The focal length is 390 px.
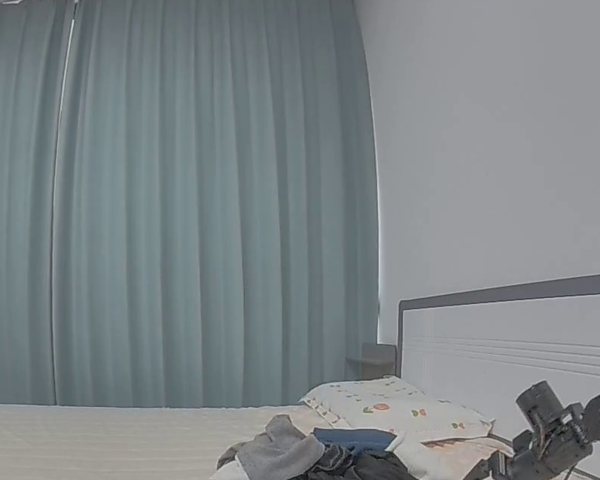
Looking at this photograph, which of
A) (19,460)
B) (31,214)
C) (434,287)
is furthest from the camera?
(31,214)

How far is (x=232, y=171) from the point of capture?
207.4cm

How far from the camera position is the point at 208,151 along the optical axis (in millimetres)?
2074

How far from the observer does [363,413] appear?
1.073 metres

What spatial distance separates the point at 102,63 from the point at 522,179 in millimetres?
2133

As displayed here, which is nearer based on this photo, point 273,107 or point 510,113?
point 510,113

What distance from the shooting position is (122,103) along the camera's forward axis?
204.4 cm

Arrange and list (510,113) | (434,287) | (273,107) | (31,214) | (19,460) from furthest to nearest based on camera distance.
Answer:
(273,107)
(31,214)
(434,287)
(510,113)
(19,460)

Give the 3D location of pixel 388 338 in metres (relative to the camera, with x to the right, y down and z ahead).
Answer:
(0.448, 0.467, 1.908)

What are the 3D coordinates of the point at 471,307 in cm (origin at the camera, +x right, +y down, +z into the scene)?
(55.8, 19.0, 124.4)

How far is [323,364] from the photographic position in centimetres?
199.7

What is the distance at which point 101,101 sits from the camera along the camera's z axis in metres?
2.025

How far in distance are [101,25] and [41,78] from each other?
476mm

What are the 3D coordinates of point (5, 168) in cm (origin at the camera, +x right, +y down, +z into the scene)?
(-156.4, -50.5, 183.9)

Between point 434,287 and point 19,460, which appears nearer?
point 19,460

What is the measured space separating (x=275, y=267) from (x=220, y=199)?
44.3 cm

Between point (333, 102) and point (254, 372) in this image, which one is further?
point (333, 102)

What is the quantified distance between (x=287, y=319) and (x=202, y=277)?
1.570 ft

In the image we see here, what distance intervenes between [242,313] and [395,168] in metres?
1.035

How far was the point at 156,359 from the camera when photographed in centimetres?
178.1

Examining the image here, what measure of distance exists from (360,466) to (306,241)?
4.821 ft

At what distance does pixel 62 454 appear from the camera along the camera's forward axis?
0.769m

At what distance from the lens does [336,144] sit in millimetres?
2234
